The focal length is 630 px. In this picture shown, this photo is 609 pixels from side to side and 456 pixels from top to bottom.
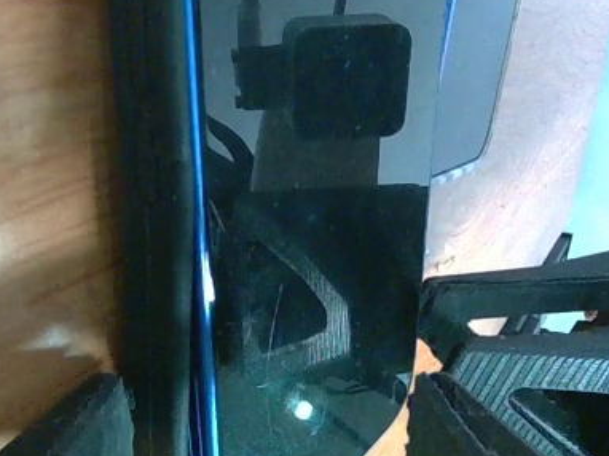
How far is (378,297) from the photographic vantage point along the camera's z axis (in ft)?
0.43

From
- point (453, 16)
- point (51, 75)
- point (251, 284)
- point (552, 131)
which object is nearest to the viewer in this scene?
point (51, 75)

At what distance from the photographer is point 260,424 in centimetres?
10.8

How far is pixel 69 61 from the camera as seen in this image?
0.243 ft

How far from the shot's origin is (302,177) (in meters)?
0.10

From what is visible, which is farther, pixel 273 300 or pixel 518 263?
pixel 518 263

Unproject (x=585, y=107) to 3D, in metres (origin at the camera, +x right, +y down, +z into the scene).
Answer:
(0.257, -0.111, 0.582)

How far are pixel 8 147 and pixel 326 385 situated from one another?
7.6 cm

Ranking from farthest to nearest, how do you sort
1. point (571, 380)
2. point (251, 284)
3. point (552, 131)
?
1. point (552, 131)
2. point (571, 380)
3. point (251, 284)

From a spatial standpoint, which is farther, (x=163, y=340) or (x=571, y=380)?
(x=571, y=380)

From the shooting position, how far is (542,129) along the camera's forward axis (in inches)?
16.00

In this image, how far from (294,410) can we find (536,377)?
0.188 feet

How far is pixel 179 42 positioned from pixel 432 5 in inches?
2.29

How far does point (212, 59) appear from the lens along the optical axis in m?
0.08

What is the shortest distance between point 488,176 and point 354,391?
0.629ft

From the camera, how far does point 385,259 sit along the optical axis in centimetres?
12.7

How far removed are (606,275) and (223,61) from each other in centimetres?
13.0

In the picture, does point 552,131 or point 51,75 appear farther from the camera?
point 552,131

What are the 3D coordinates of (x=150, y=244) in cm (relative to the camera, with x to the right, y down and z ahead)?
(-2.1, 0.2, 8.6)

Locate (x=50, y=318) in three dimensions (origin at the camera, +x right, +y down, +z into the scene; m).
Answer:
(-0.034, 0.012, 0.083)

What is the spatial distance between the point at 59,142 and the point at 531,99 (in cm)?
32.0

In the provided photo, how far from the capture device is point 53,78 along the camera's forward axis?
0.239 feet

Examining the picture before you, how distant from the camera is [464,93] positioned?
0.19 meters
